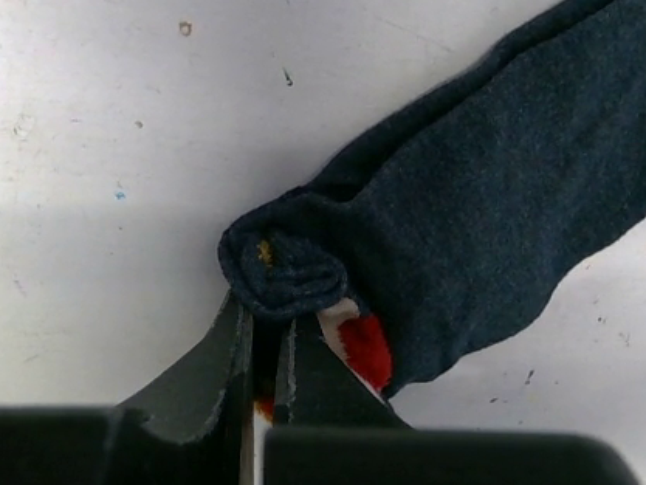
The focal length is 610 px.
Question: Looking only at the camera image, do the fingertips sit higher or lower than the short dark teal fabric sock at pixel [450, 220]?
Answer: lower

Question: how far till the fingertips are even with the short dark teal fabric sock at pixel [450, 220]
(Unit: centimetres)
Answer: 2.3

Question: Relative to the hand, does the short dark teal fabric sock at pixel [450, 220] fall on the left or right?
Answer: right

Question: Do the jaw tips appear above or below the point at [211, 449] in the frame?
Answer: above

